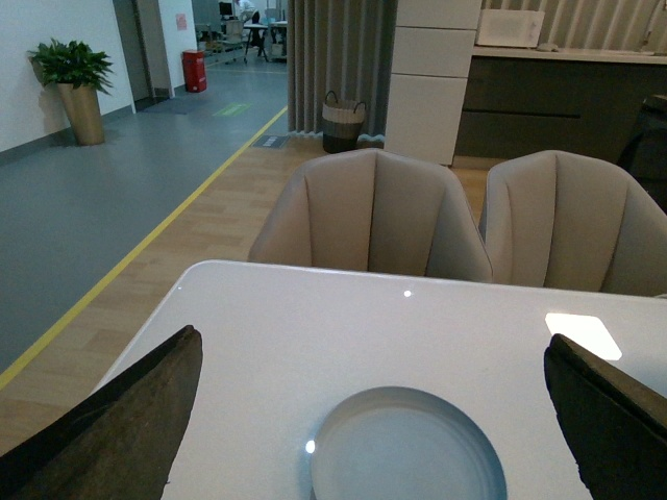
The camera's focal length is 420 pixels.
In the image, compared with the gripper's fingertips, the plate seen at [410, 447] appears lower.
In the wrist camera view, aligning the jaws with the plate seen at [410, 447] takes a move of 8 centimetres right and 35 centimetres down.
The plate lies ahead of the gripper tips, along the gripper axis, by 21 centimetres.
